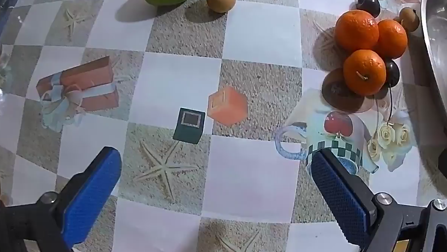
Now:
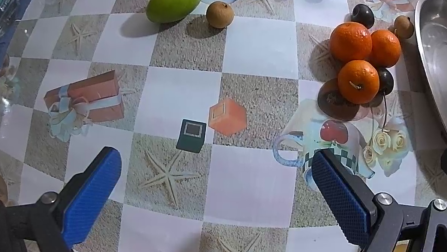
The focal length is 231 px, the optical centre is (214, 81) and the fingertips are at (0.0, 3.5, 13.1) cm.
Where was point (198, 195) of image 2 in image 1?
[196, 188]
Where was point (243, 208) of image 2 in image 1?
[243, 203]
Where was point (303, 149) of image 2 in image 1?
[307, 141]
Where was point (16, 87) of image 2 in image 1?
[8, 76]
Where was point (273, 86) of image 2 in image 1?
[276, 74]
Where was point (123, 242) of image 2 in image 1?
[118, 237]
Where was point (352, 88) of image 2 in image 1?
[358, 78]
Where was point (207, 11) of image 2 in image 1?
out of view
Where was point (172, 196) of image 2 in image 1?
[169, 189]
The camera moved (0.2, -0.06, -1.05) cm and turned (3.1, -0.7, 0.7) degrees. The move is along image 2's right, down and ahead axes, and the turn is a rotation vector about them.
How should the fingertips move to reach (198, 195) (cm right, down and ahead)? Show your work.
In image 1: (196, 188)
Lens distortion: too large to triangulate
Depth by eye ≈ 16.0 cm
Right of the camera ≈ -1.2 cm
Down from the camera ≈ 8.6 cm
From the fingertips = (right, down, depth) − fingertips = (-1.2, 8.6, 16.0) − (0.0, 3.5, 13.1) = (-1.2, 5.1, 2.9) cm
Would closing now pinch that exact spot? no
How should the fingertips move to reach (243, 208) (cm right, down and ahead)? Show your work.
In image 1: (243, 203)
Lens distortion: too large to triangulate
Depth by eye ≈ 15.4 cm
Right of the camera ≈ 2.2 cm
Down from the camera ≈ 9.6 cm
From the fingertips = (right, down, depth) − fingertips = (2.2, 9.6, 15.4) − (0.0, 3.5, 13.1) = (2.2, 6.1, 2.3) cm
Would closing now pinch that exact spot? no
